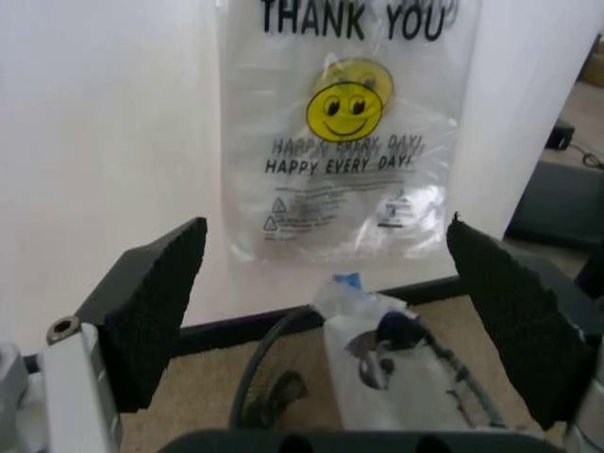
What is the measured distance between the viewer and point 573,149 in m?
1.678

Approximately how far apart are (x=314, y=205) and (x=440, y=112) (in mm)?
201

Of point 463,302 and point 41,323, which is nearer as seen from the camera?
point 41,323

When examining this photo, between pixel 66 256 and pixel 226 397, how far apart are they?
0.955 feet

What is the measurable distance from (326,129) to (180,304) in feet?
1.084

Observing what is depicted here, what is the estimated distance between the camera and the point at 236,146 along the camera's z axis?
0.388 metres

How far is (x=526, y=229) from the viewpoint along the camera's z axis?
953 millimetres

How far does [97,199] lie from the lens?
0.395 m

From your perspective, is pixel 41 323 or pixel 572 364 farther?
pixel 41 323

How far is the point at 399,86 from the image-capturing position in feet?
1.328

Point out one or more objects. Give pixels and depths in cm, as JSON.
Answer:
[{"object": "bag", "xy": [377, 378], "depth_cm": 22.1}]

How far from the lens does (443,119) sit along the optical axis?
434mm

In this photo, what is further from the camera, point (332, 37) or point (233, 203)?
point (233, 203)

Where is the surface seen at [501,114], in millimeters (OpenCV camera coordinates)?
(367, -155, 554)

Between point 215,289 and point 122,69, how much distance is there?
0.926ft

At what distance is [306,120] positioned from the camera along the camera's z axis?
39.6 cm

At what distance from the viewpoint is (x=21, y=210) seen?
373 mm

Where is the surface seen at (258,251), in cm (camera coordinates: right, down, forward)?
(-6.1, 2.6, 44.9)
